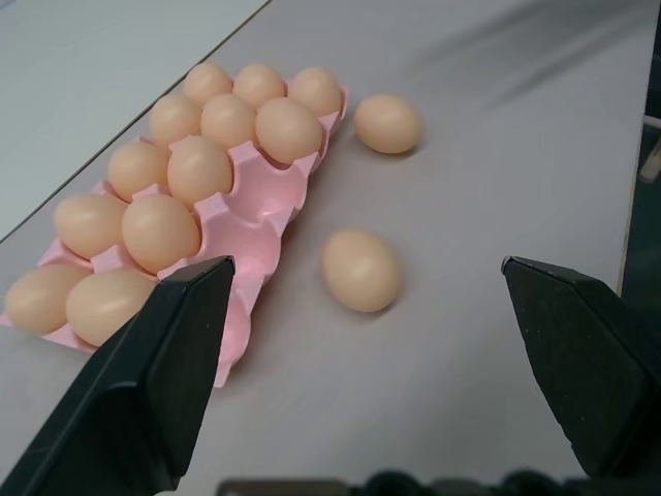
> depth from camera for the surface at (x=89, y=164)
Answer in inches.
12.3 inches
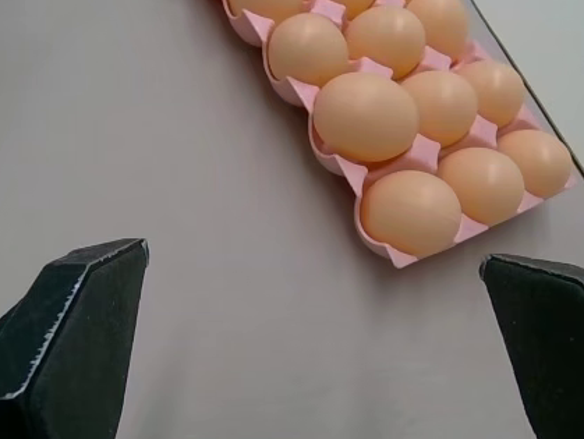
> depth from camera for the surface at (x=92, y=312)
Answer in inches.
2.8 inches
